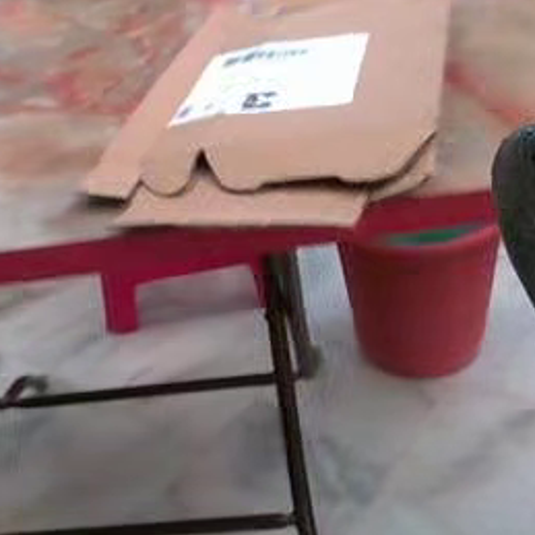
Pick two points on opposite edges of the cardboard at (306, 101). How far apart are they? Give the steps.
Physical size ≈ 15.2 cm
Endpoints: (143, 101), (438, 101)
Size in pixels = 438 - 143 = 295 px
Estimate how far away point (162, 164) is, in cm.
38.2
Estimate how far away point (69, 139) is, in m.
0.445
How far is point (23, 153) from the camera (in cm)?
44.0
